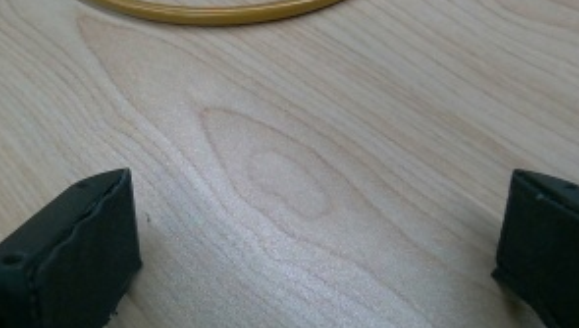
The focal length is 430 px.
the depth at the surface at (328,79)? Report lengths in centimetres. Approximately 13.3 cm.
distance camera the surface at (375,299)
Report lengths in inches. Approximately 4.0 in.
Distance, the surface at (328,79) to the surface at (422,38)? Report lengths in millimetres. Approximately 37 mm.
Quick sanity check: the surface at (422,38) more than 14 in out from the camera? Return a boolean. False
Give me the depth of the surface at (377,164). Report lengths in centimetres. Approximately 11.9 cm.
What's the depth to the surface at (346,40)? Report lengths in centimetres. Approximately 14.1 cm.
